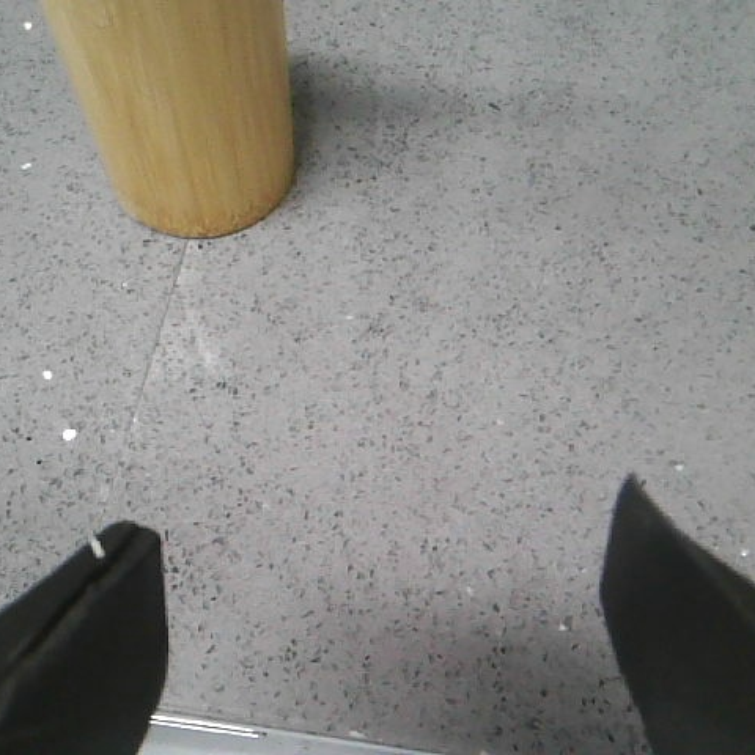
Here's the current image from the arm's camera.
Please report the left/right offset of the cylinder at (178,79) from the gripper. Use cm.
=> Left: 6.5 centimetres
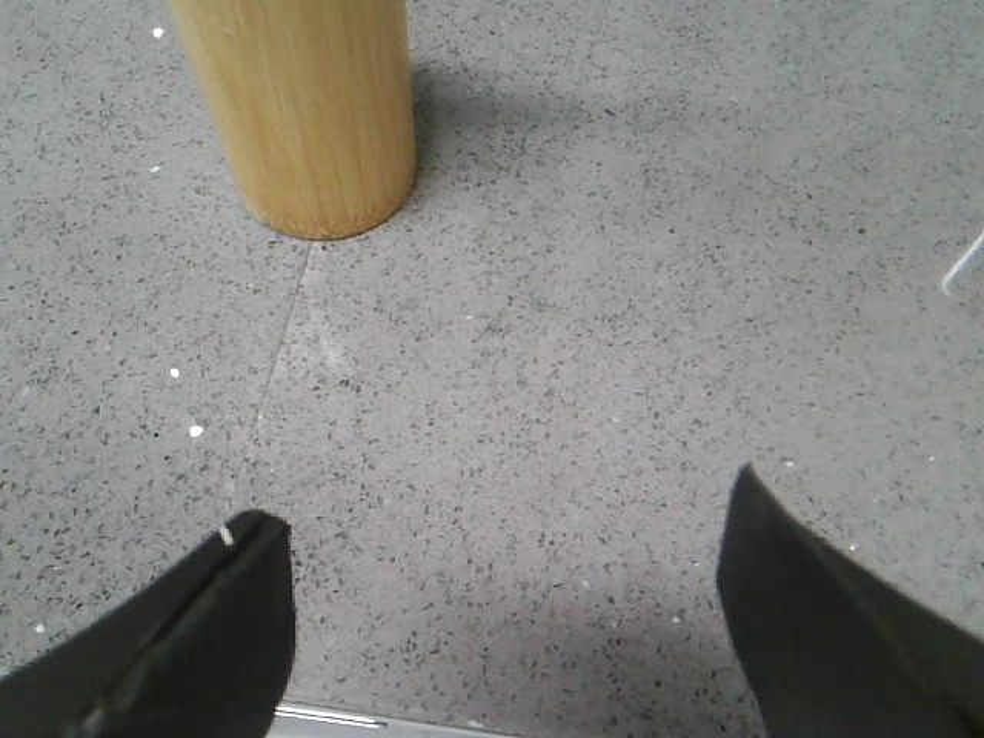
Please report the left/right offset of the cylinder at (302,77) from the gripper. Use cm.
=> Left: 6.6 centimetres
